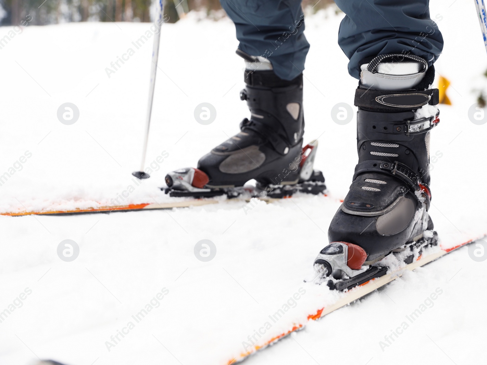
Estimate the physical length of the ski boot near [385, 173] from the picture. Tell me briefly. Somewhere around 372 mm.
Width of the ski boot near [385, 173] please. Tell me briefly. Something like 120 mm.
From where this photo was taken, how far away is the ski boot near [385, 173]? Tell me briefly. 842 mm or so.
